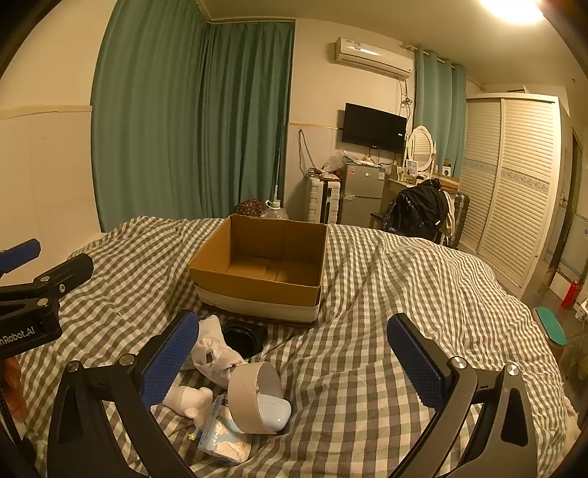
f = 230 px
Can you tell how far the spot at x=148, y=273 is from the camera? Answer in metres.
about 0.404m
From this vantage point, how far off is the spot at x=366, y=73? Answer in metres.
about 1.856m
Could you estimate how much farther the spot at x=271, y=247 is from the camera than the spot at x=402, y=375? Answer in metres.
about 0.346m
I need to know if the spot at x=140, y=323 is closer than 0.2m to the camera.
no
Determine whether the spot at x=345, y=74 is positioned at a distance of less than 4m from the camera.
yes
